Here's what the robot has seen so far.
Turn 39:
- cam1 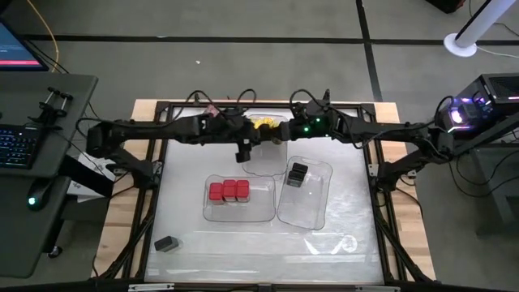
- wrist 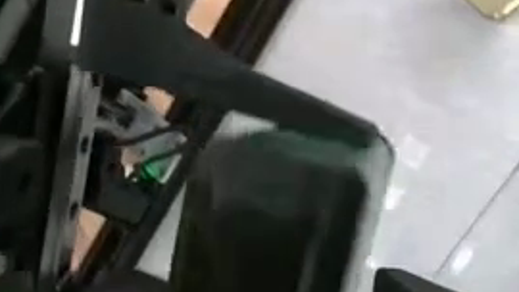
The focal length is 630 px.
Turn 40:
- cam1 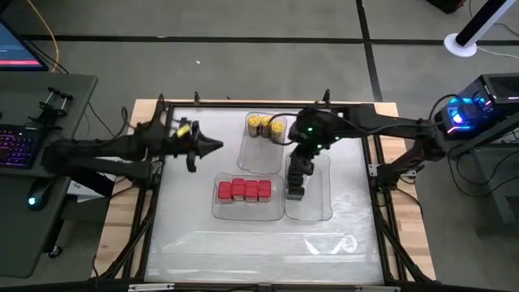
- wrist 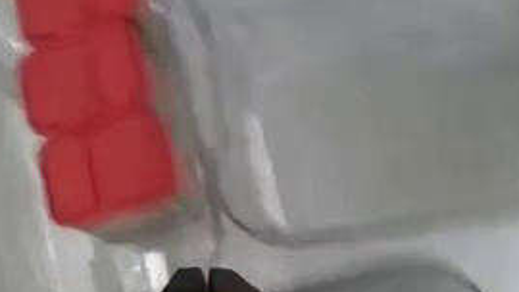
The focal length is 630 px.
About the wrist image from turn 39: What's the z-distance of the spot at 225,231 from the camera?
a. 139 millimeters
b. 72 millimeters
a
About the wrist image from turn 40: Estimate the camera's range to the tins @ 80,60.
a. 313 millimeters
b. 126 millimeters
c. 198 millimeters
a
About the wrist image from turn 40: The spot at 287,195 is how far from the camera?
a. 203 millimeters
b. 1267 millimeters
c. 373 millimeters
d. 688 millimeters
c
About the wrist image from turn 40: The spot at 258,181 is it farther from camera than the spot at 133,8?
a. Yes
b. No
a
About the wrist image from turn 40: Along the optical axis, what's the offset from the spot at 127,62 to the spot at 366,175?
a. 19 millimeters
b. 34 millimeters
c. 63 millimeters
c
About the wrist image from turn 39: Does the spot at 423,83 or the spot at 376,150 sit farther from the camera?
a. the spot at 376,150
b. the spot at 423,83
b
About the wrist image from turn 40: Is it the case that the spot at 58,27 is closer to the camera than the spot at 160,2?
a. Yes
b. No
a
